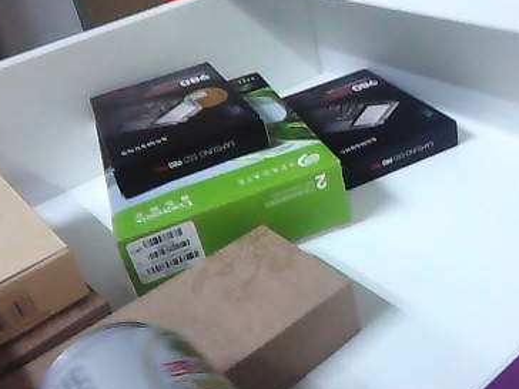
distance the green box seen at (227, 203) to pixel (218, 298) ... 0.069 m.
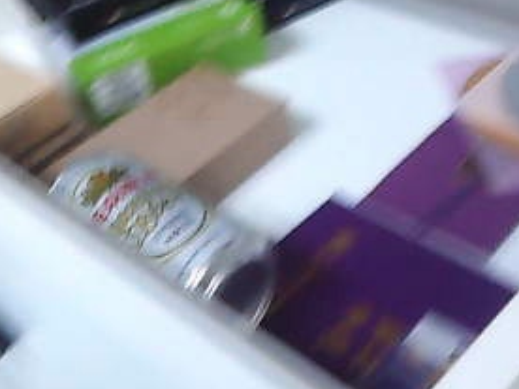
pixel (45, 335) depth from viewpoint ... 0.380 m.
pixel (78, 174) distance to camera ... 0.443 m.
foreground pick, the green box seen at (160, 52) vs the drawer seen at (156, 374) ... The drawer.
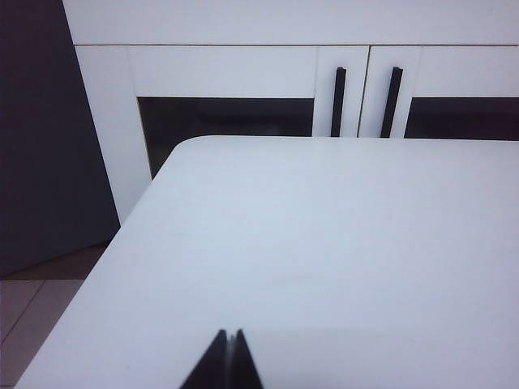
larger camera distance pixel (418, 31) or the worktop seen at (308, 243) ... Pixel (418, 31).
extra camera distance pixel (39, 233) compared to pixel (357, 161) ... 0.746 m.
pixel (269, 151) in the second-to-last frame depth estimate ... 0.536 m.
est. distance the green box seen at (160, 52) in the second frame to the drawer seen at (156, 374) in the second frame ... 0.302 m.
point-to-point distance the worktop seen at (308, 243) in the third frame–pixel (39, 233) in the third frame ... 1.176 m.
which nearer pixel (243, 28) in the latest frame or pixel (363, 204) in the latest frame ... Pixel (363, 204) in the latest frame.
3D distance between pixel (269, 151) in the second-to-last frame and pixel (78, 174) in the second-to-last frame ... 0.139 m.
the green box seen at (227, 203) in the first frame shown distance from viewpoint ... 0.386 m.
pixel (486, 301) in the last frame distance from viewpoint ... 0.257 m.
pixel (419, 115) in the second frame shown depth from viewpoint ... 0.548 m.
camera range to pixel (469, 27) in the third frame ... 0.481 m.
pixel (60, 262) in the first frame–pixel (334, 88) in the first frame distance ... 0.283 m.
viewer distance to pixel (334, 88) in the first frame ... 0.539 m.
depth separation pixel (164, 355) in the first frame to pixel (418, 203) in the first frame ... 0.181 m.
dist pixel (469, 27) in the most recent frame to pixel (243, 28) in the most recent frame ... 0.295 m.
